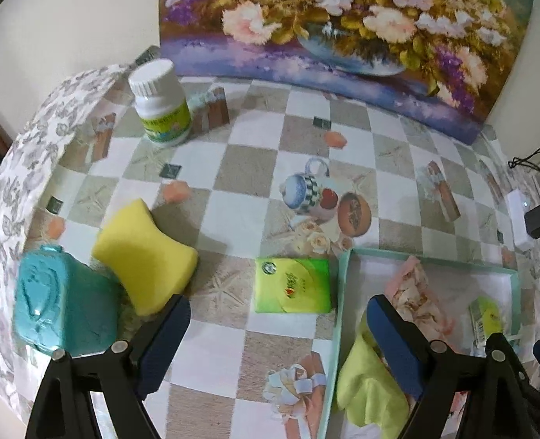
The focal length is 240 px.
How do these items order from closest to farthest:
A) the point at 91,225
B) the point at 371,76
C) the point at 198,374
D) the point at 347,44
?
the point at 198,374 < the point at 91,225 < the point at 347,44 < the point at 371,76

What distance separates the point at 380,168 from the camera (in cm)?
27.9

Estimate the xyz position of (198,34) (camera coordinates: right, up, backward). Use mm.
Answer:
(-114, 294, -284)

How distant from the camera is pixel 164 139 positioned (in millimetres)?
256

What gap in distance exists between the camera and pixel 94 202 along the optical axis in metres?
0.24

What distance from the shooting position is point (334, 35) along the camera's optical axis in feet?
0.87

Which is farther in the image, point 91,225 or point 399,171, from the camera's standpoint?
point 399,171

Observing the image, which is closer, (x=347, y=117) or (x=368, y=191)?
(x=368, y=191)

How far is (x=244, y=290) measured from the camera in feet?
0.70

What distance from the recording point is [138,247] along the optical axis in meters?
0.19

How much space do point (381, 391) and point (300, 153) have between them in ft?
0.88

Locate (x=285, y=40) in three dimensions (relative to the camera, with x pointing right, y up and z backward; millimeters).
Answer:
(21, 267, -285)

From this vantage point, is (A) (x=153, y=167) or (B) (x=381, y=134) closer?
(A) (x=153, y=167)

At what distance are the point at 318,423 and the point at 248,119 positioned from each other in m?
0.36

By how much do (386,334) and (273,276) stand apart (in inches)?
4.81

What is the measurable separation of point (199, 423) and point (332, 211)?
0.26 metres

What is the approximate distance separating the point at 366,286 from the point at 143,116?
0.971 feet

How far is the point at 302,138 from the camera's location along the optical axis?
29.1cm

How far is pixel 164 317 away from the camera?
0.09 meters

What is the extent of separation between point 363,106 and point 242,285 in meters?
0.32

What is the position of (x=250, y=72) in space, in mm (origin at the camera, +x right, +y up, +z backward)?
(-33, 238, -334)

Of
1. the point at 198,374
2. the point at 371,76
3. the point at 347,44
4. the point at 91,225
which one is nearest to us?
the point at 198,374

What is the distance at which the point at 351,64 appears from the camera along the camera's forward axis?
296 millimetres
